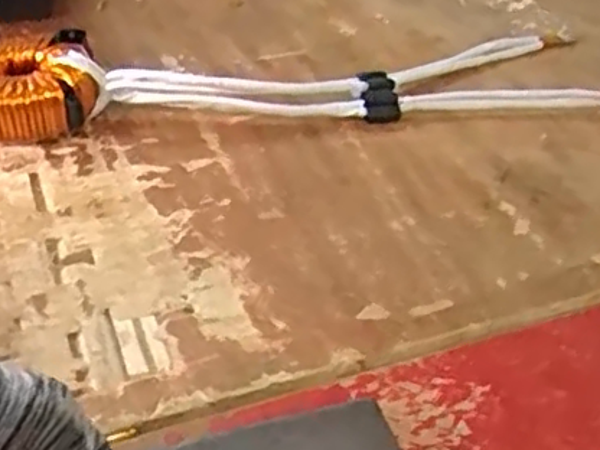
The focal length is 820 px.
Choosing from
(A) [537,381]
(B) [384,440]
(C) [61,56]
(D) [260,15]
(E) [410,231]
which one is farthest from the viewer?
(D) [260,15]

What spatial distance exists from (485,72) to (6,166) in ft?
1.459

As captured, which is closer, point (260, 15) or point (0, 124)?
point (0, 124)

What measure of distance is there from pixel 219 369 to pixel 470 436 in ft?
0.503

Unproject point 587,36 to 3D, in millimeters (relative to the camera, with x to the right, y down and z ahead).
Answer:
(294, -193, 833)

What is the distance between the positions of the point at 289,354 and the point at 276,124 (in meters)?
0.251

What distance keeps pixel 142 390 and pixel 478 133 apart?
39.8cm

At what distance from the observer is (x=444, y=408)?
0.488m

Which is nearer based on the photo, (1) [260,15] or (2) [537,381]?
(2) [537,381]

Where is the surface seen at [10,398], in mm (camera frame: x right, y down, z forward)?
(-121, 72, 342)

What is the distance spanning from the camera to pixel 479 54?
781 millimetres

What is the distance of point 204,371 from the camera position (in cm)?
49.2

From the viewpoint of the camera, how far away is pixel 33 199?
24.12 inches

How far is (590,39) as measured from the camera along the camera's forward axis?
32.61 inches

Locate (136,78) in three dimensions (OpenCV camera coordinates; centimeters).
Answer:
(-13.3, -11.9, 66.4)

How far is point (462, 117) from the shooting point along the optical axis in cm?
72.7

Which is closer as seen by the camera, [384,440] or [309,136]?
[384,440]

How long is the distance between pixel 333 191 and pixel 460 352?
177mm

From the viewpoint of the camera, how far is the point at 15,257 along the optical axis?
0.564 meters

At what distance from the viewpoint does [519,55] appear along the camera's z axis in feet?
2.647

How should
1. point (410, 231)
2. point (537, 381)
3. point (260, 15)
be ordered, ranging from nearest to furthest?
point (537, 381)
point (410, 231)
point (260, 15)

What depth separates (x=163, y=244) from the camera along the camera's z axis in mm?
584

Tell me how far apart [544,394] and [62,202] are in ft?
1.199
